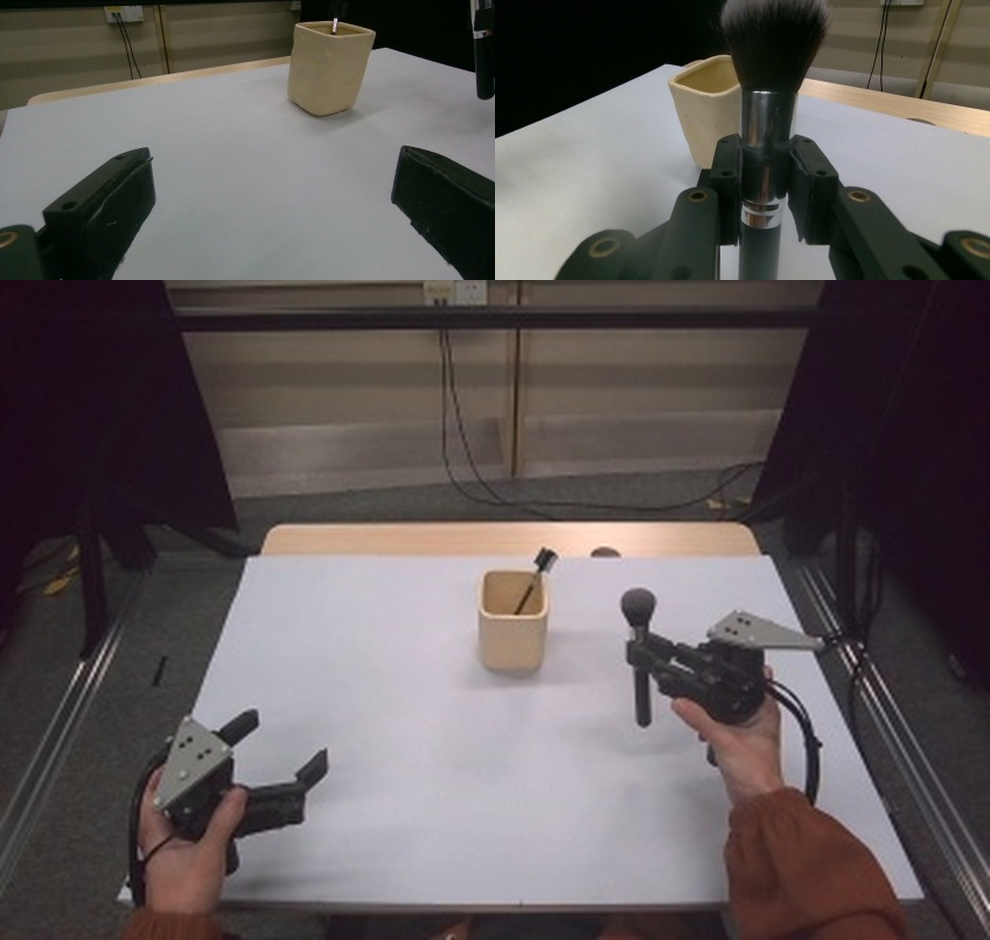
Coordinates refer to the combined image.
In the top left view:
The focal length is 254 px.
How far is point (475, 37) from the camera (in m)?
0.296
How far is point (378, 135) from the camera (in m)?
0.317
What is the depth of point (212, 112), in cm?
35.2
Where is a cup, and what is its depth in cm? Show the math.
Position in the image: (328, 67)
Edge pixels: (324, 114), (334, 34)
Span in pixels = sqrt((334 - 324)**2 + (114 - 34)**2) = 81 px
Physical span ~ 10.3 cm
Distance from the camera = focal length * physical span / span in pixels = 254 * 10.3 / 81 = 32.3 cm
